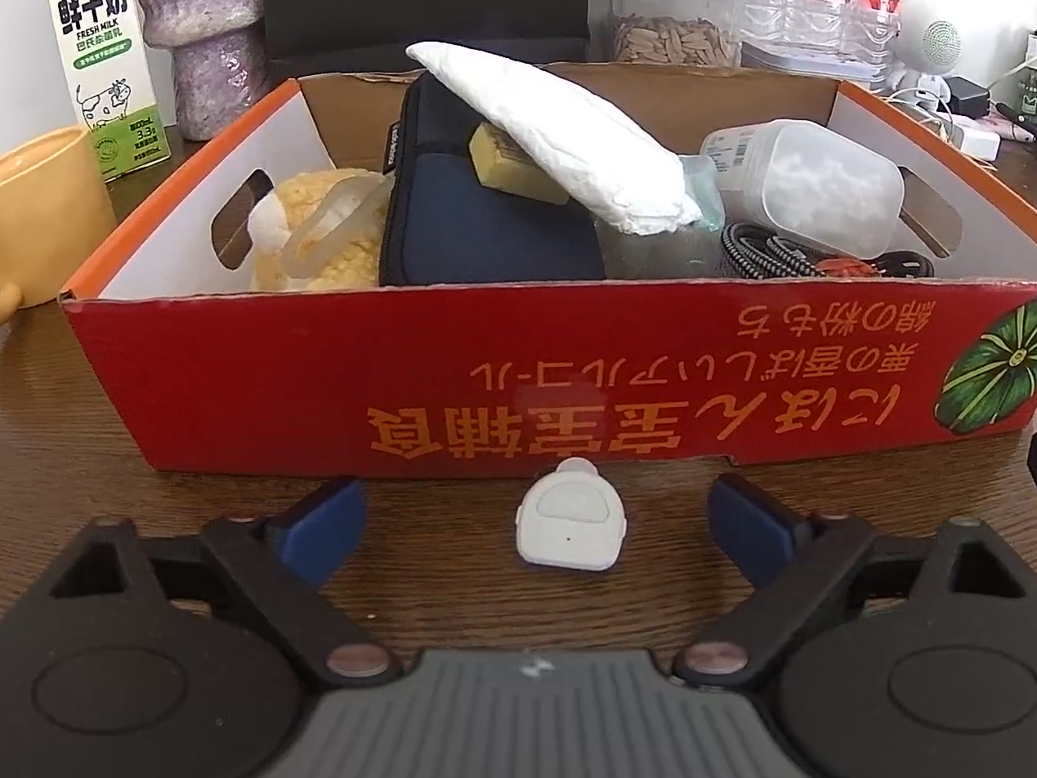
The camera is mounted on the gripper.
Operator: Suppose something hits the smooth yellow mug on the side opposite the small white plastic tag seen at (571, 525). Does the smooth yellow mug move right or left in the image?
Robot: right
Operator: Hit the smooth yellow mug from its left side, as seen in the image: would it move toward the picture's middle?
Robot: yes
